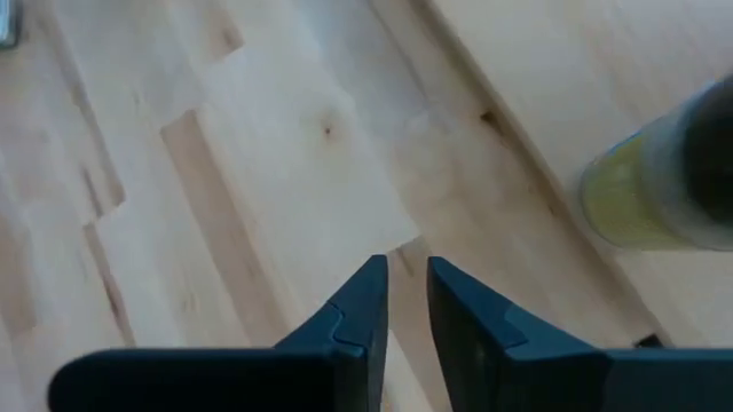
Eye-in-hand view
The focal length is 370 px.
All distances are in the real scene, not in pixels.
Going straight from the spot at pixel column 21, row 92 to the spot at pixel column 64, row 288 covers 16.9 cm.
Going straight from the spot at pixel column 698, row 255 to the spot at pixel column 397, row 237 covers 14.3 cm.
Going straight from the spot at pixel column 89, row 269 to the spot at pixel column 479, row 378 covers 30.4 cm.
The spot at pixel column 698, row 255 has a depth from the camera of 15.8 cm.
